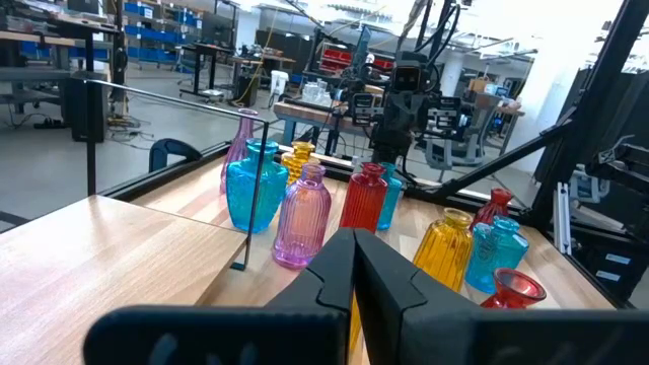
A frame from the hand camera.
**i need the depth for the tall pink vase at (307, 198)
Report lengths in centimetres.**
39.1cm

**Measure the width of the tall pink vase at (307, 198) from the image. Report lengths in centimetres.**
5.7cm

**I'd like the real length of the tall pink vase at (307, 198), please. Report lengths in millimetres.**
130mm

